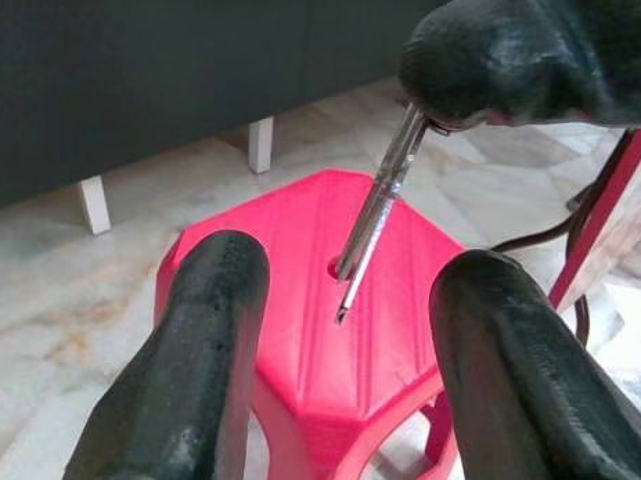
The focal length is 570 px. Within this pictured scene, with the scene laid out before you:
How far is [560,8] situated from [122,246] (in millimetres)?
1135

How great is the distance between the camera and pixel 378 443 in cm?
47.2

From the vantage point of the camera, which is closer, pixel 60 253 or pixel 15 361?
pixel 15 361

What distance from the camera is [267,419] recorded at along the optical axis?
460mm

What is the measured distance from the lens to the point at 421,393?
1.581 feet

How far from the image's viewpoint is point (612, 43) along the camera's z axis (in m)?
0.083

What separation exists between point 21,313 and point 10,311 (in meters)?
0.020

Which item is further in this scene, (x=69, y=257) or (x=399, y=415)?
(x=69, y=257)

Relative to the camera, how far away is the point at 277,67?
3.438 feet

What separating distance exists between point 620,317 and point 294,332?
93.0 centimetres

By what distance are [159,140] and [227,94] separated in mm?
148

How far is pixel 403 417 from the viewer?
1.580 feet

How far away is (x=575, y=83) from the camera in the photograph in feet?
0.276

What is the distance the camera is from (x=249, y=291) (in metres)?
0.087

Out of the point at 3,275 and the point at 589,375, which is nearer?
the point at 589,375

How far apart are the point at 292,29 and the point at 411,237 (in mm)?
587

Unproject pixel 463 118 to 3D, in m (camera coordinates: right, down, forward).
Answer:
(0.022, -0.018, 0.086)

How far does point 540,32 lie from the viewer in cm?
8.4

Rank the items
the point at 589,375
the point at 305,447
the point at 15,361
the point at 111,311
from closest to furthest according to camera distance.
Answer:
the point at 589,375, the point at 305,447, the point at 15,361, the point at 111,311

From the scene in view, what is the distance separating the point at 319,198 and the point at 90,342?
1.871ft

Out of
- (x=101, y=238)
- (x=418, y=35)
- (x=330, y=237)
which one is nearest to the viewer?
(x=418, y=35)

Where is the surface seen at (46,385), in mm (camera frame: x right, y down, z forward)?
(-447, 237, 894)

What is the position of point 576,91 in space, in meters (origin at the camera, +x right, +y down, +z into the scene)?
(0.038, -0.022, 0.085)
